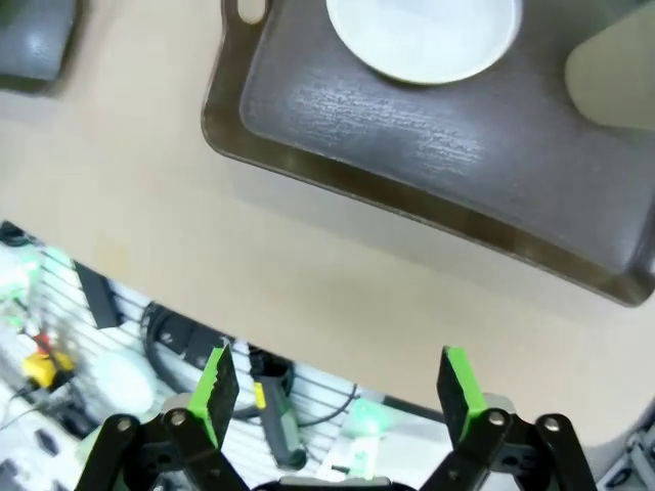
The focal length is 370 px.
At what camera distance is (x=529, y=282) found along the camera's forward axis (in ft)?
0.890

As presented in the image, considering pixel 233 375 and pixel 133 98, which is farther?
pixel 133 98

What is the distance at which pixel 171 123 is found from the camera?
275mm

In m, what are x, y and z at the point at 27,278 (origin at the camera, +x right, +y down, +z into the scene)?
(-0.562, 0.045, 0.519)

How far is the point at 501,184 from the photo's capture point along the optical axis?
0.250 meters

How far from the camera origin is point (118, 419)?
0.275 feet

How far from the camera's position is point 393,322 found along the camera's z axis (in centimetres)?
29.8

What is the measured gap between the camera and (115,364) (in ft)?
1.606

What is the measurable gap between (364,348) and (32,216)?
0.393 m

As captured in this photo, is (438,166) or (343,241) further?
(343,241)

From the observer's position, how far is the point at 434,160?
0.831ft

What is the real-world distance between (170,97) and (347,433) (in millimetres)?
484

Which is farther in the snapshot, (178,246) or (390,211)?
(178,246)

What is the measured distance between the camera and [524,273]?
270mm

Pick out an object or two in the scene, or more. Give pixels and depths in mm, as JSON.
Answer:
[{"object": "white bowl", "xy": [426, 36], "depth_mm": 216}]

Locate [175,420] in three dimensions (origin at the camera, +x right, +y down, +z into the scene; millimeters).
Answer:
(-43, 46, 88)

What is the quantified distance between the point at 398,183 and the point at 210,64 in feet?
0.575

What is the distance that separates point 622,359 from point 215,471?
37.5 cm
